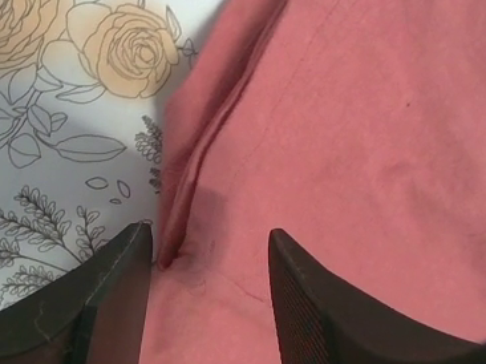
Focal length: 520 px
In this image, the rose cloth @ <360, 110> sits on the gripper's right.
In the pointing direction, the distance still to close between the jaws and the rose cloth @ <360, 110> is 5.9 centimetres.
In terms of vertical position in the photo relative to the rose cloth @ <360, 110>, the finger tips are further down.
